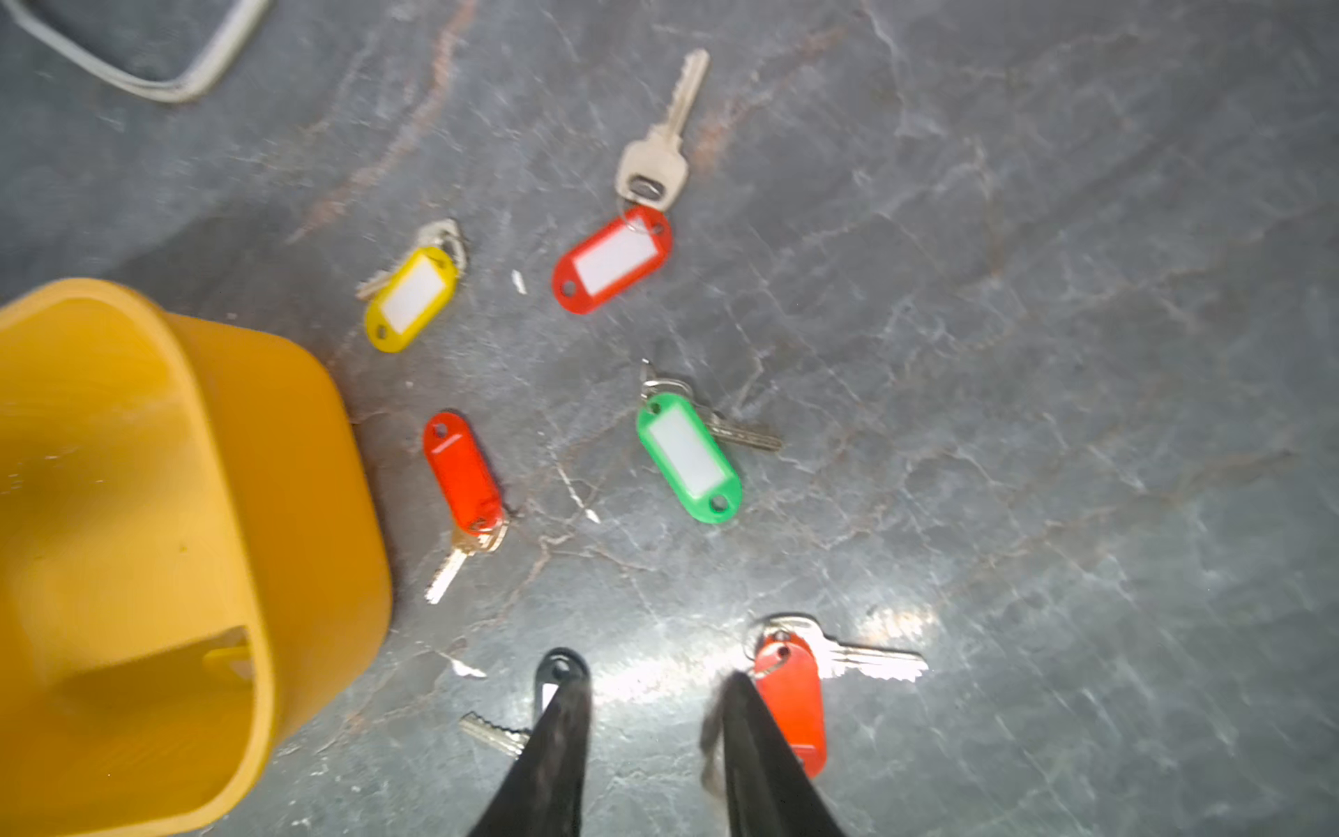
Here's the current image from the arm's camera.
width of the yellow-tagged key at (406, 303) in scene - 2.4 cm.
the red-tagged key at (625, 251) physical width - 2.2 cm.
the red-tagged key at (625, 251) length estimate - 4.9 cm.
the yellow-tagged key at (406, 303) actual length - 4.8 cm.
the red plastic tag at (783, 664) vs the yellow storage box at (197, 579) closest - The red plastic tag.
